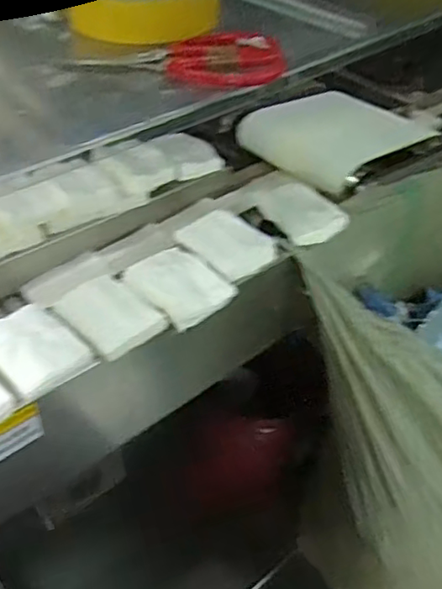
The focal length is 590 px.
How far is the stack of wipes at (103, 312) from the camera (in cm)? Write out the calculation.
Edges: (80, 285), (142, 344)
True size across the line of sight ≈ 8.5 cm
Apparent size = √((142 - 80)² + (344 - 285)²) = 86 px
Distance = focal length × true size / apparent size = 590 × 8.5 / 86 = 58.3 cm
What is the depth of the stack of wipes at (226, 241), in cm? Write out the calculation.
Edges: (175, 233), (278, 257)
True size across the line of sight ≈ 12.0 cm
Apparent size = √((278 - 175)² + (257 - 233)²) = 106 px
Distance = focal length × true size / apparent size = 590 × 12.0 / 106 = 66.8 cm
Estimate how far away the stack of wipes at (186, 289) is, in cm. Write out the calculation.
Edges: (149, 256), (212, 314)
True size across the line of sight ≈ 9.1 cm
Apparent size = √((212 - 149)² + (314 - 256)²) = 86 px
Distance = focal length × true size / apparent size = 590 × 9.1 / 86 = 62.4 cm
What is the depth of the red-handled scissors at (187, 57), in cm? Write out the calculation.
Edges: (62, 64), (286, 63)
True size across the line of sight ≈ 18.7 cm
Apparent size = √((286 - 62)² + (64 - 63)²) = 224 px
Distance = focal length × true size / apparent size = 590 × 18.7 / 224 = 49.3 cm
